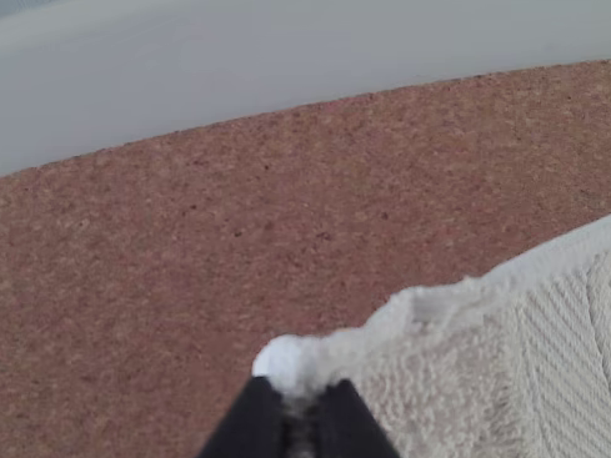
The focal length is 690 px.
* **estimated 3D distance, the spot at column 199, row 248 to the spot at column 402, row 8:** 8 cm
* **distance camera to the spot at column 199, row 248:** 16 cm
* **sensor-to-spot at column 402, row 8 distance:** 17 cm
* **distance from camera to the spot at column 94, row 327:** 15 cm
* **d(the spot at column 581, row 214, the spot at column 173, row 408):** 11 cm
